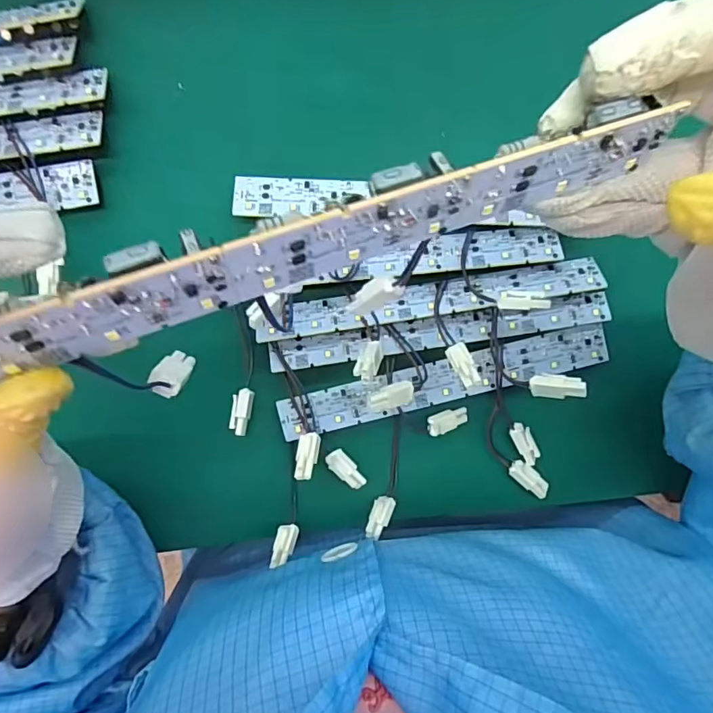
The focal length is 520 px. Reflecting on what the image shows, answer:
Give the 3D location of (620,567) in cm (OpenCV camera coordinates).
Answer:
(13.9, 11.1, 26.3)

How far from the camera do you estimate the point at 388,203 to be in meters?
0.128

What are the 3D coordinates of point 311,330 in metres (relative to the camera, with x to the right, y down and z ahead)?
(-0.024, -0.014, 0.286)

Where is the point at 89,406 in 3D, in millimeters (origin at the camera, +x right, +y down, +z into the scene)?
(-133, 26, 261)

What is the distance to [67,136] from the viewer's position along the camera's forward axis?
0.937ft

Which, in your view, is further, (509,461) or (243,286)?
(509,461)

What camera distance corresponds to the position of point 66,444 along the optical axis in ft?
0.860

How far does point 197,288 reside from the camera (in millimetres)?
126

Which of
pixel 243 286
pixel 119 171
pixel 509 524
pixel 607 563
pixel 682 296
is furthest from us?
pixel 509 524

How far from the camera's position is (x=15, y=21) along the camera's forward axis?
28.0 cm

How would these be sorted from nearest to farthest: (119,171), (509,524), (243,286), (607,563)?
(243,286)
(607,563)
(119,171)
(509,524)

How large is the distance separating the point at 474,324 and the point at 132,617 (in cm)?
23.5

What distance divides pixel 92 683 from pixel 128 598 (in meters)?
0.063

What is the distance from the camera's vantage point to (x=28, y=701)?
0.247 metres

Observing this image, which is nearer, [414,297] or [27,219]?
[27,219]

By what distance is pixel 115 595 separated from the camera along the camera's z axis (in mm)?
239

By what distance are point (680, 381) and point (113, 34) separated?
340 mm

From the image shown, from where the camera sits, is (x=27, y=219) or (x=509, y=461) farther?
(x=509, y=461)

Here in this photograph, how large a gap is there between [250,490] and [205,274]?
0.231m

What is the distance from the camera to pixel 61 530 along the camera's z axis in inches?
7.51

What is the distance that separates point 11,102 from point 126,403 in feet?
0.550

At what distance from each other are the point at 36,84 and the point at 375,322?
0.218m

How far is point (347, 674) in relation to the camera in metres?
0.164
